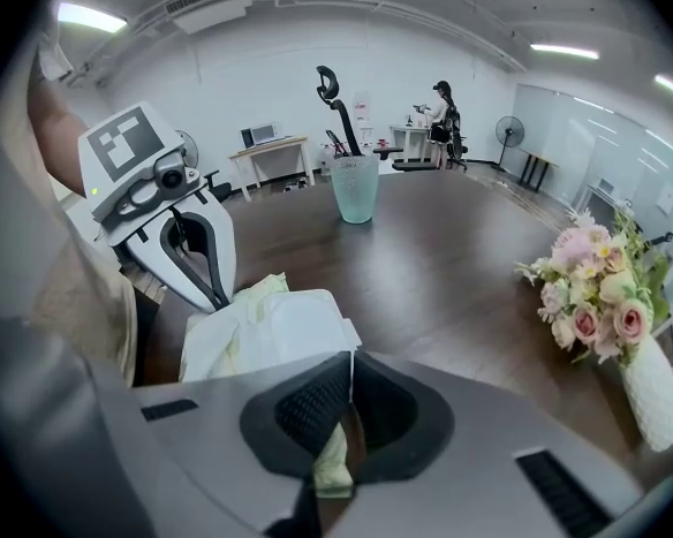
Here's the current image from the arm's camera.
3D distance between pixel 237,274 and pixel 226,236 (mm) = 113
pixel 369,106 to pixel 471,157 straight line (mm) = 2897
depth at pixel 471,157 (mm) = 3058
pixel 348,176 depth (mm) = 246
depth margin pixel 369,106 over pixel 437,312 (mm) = 2028
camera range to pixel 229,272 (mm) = 145
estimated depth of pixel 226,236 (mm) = 150
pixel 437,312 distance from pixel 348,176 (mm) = 224
